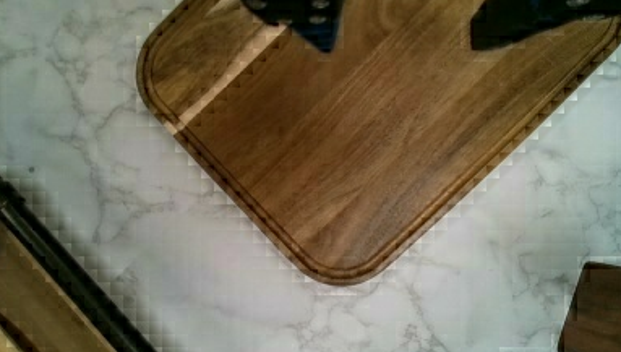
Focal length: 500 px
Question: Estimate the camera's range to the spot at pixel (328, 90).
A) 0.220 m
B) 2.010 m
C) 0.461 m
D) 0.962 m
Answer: C

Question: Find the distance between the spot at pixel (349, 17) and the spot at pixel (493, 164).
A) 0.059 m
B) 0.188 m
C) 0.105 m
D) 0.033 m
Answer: B

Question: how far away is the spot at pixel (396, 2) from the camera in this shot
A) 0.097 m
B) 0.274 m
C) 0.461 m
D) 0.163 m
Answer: C

